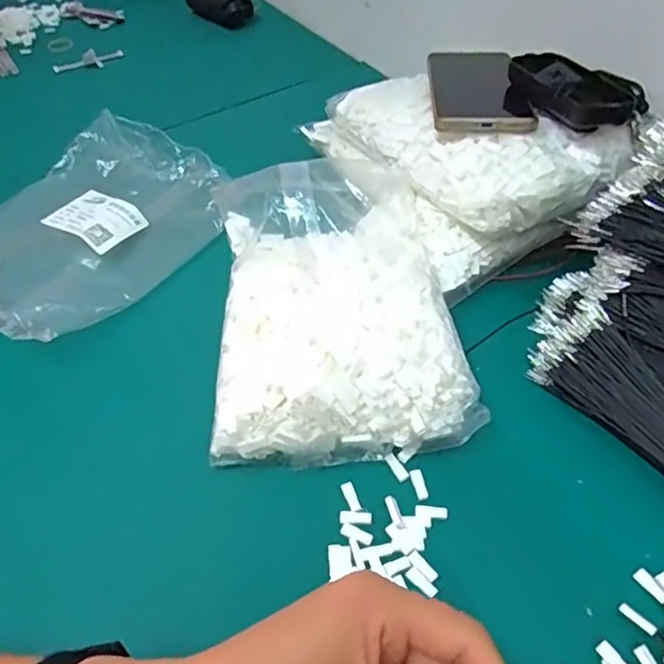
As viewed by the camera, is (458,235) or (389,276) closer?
(389,276)

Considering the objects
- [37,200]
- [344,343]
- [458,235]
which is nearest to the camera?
[344,343]

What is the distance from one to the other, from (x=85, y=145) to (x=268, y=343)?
0.337 meters

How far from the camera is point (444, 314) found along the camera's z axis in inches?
16.44

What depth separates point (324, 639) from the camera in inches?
8.51

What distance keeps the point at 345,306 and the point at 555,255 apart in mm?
216

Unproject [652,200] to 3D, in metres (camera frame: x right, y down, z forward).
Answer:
(0.213, -0.087, 0.395)

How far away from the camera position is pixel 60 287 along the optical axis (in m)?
0.488

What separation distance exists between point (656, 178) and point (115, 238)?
0.425 metres

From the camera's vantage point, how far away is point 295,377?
0.377 meters

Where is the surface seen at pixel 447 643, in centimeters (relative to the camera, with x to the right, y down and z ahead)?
(4.2, 11.4, 21.7)

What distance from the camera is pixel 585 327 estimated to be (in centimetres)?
41.0

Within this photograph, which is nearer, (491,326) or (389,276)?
(389,276)

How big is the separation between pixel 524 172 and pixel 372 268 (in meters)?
0.135

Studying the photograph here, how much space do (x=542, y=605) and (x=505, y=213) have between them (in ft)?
0.863

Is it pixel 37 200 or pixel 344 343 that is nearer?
pixel 344 343

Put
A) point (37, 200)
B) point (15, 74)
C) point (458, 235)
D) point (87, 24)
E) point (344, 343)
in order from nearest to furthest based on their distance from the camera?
1. point (344, 343)
2. point (458, 235)
3. point (37, 200)
4. point (15, 74)
5. point (87, 24)

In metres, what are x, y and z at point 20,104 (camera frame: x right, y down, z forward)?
(-0.430, -0.315, 0.819)

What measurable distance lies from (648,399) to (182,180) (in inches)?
18.14

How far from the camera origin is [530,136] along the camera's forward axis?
460mm

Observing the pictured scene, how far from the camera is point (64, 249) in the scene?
1.675 feet

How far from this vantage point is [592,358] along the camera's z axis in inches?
15.60

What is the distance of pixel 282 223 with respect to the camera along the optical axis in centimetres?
42.7
